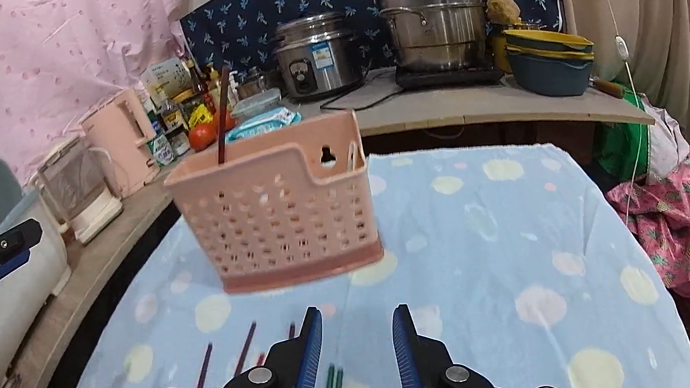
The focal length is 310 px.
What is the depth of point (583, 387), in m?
0.163
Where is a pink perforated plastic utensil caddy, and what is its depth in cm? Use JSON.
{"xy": [284, 214], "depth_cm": 27.0}
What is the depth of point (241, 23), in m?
0.915
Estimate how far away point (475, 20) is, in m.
0.578
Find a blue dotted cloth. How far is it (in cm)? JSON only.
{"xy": [510, 259], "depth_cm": 27.8}
